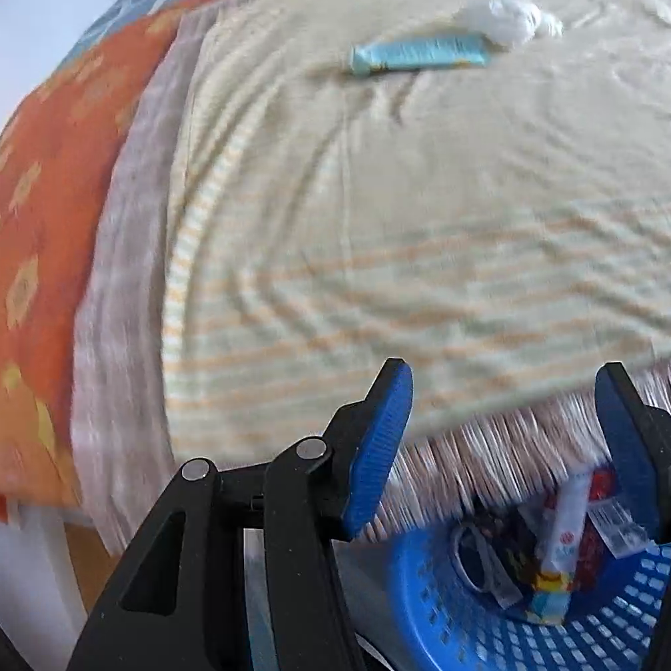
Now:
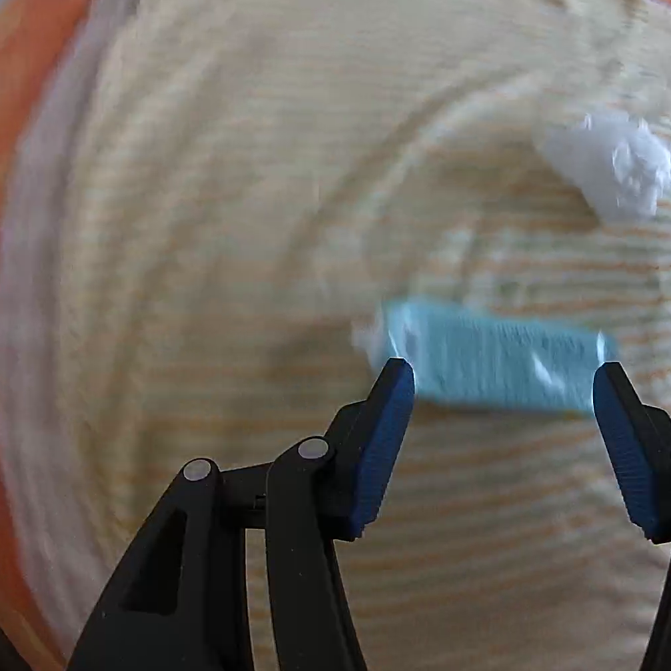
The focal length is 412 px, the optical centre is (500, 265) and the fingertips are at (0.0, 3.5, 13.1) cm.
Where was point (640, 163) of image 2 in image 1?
[508, 6]
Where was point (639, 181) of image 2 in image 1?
[511, 14]
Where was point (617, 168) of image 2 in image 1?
[493, 11]
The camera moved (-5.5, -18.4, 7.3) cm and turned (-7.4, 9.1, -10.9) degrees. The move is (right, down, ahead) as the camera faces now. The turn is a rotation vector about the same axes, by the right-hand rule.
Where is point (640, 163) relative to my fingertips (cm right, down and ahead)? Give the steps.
In image 1: (508, 6)
Lens distortion: too large to triangulate
Depth: about 17.1 cm
Right of the camera: about 6.2 cm
Down from the camera: about -4.5 cm
Offset = (right, down, depth) - fingertips = (6.2, -4.5, 17.1) - (0.0, 3.5, 13.1) = (6.2, -8.0, 4.0) cm
Would the fingertips close on that exact spot? no
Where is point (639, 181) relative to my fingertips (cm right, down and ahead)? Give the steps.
In image 1: (511, 14)
Lens distortion: too large to triangulate
Depth: about 17.3 cm
Right of the camera: about 6.2 cm
Down from the camera: about -3.7 cm
Offset = (right, down, depth) - fingertips = (6.2, -3.7, 17.3) - (0.0, 3.5, 13.1) = (6.2, -7.2, 4.2) cm
Would the fingertips close on that exact spot? no
